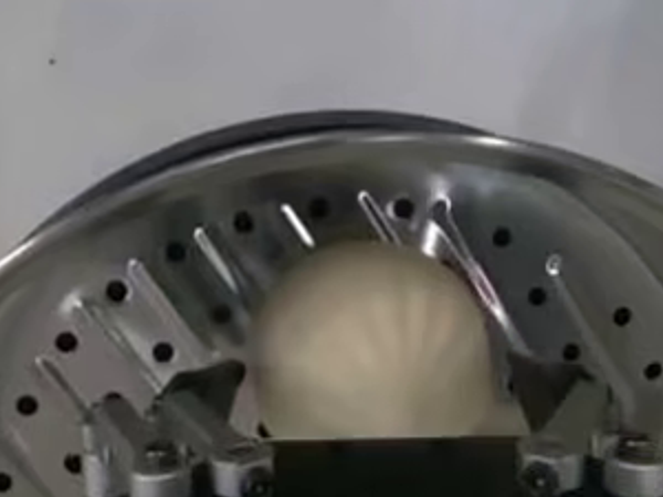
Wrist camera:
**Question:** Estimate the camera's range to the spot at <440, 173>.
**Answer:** 237 millimetres

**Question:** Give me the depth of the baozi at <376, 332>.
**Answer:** 237 millimetres

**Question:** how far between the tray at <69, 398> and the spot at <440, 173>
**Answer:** 141 millimetres

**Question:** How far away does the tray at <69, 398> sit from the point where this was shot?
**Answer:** 240 millimetres

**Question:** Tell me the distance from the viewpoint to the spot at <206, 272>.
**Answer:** 235 millimetres

